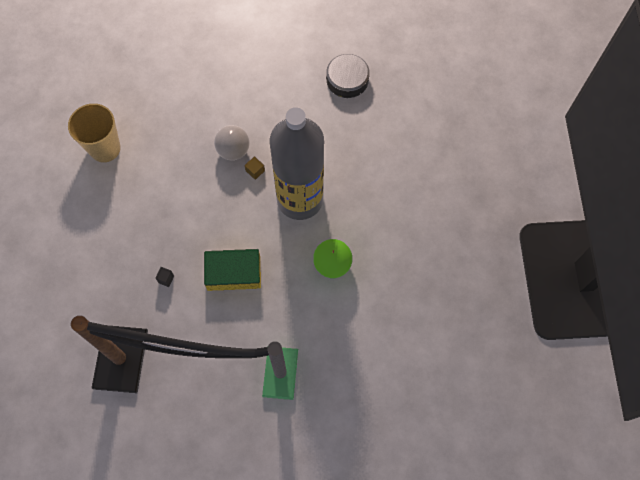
Along the camera's viewing axis, the monitor at pixel x=607, y=219 is 1.22 m out.
Between the bottle at pixel x=298, y=165 and the cup at pixel x=95, y=129, the one closer to the camera is the bottle.
The distance from the camera to the surface at x=559, y=107 is 1.53 m.
Ranking the surface at x=104, y=346 and the surface at x=411, y=14 by depth, the farther comes out as the surface at x=411, y=14.
Measured from the camera, the closer of the surface at x=628, y=39 and the surface at x=557, y=237 is the surface at x=628, y=39.
The camera is separated from the block at pixel x=164, y=276 by 1.37 m.
